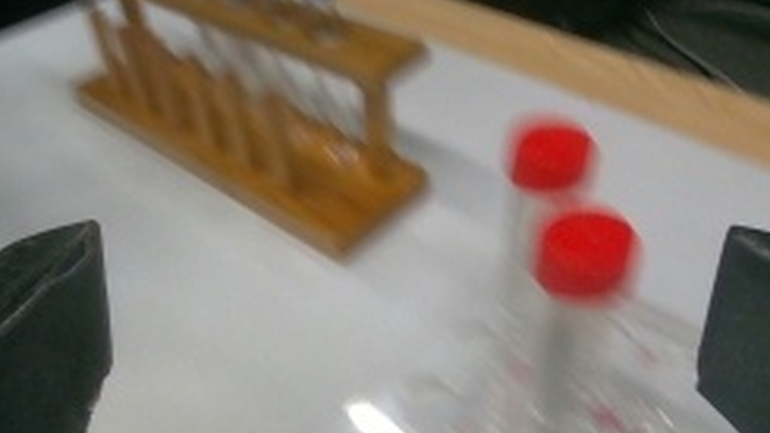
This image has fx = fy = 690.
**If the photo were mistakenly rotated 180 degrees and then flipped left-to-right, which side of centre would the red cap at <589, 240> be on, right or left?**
right

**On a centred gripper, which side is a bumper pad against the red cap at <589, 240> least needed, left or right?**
left

